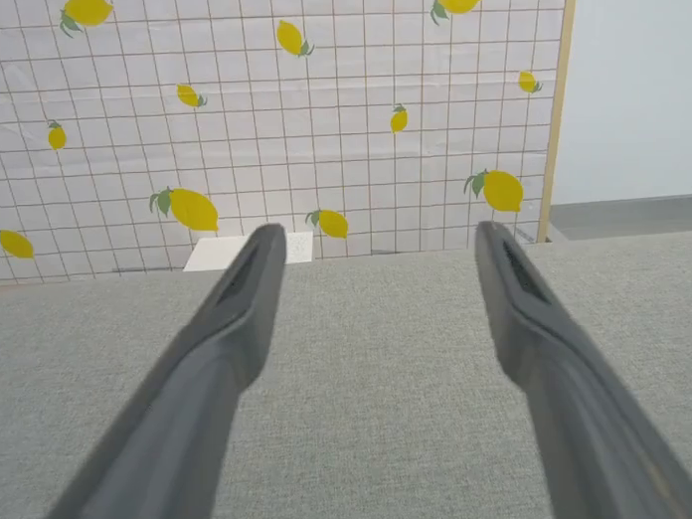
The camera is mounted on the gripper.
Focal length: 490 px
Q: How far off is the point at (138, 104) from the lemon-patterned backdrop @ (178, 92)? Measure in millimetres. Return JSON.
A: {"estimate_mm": 72}
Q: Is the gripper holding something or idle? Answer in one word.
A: Idle
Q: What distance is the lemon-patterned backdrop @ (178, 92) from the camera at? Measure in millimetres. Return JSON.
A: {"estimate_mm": 809}
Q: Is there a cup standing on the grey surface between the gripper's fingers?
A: No, there is no cup between the fingers.
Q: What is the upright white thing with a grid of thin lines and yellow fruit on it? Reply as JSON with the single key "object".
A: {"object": "lemon-print screen"}
